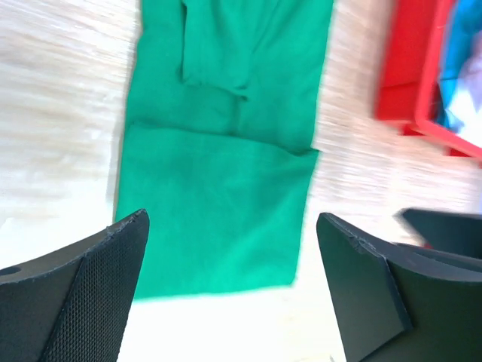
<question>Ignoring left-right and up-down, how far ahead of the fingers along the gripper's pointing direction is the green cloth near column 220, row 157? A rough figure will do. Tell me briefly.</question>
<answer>5 inches.</answer>
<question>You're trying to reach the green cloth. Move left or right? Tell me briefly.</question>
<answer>Left.</answer>
